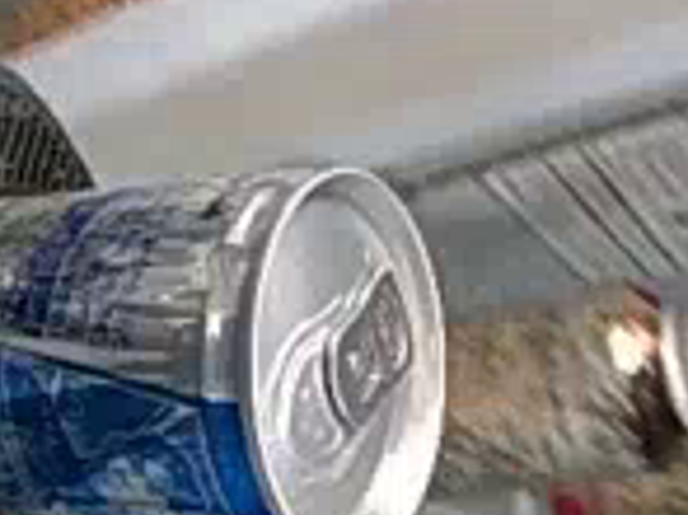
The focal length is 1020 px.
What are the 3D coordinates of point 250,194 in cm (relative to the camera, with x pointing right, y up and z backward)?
(-1.2, 0.8, -13.2)

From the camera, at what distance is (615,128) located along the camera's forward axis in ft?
1.134

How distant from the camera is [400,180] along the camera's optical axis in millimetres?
375

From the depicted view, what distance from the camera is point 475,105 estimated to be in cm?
33.2

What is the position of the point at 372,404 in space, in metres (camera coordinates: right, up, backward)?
(0.004, -0.021, -0.143)

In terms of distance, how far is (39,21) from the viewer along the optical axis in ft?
4.616

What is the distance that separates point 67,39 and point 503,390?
0.641 feet

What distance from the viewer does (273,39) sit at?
31.0 cm

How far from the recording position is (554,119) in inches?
13.36

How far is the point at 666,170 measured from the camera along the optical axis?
37.1 cm

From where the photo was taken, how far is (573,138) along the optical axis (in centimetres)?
35.0

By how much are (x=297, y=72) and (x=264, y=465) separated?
21.2 centimetres

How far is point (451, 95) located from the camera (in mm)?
329

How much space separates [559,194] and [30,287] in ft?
0.926

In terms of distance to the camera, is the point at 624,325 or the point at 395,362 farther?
the point at 624,325

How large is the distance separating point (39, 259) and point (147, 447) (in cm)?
3.1

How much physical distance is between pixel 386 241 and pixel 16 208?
2.10 inches

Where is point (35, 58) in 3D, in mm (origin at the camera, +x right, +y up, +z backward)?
(-110, 70, -379)

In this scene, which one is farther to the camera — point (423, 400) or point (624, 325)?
point (624, 325)
